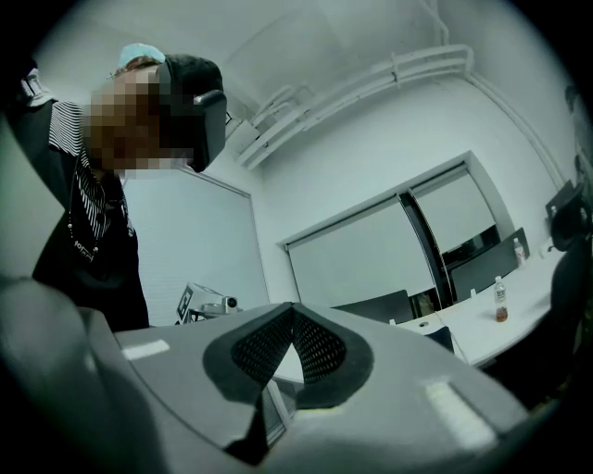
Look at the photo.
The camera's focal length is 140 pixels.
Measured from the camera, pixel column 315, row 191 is 119.7 cm away.
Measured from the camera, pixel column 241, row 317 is 7.7 cm away.
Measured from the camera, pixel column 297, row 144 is 141.7 cm away.
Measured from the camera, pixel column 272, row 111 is 114.4 cm away.
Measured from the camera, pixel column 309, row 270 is 121.8 cm away.
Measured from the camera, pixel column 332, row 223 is 117.4 cm away.
